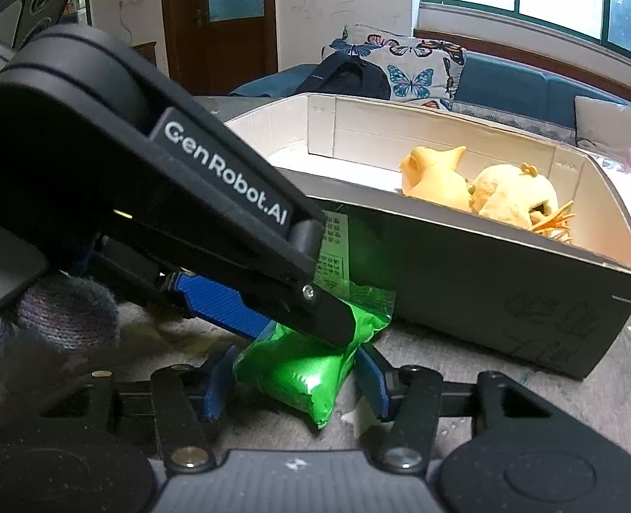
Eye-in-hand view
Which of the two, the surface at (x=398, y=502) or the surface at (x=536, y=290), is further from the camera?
The surface at (x=536, y=290) is more distant.
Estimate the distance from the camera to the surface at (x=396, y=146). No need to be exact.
Its depth is about 13 inches.
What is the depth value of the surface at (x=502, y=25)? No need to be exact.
Approximately 69 inches.
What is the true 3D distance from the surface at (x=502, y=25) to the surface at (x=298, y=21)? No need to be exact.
It's about 51 inches.
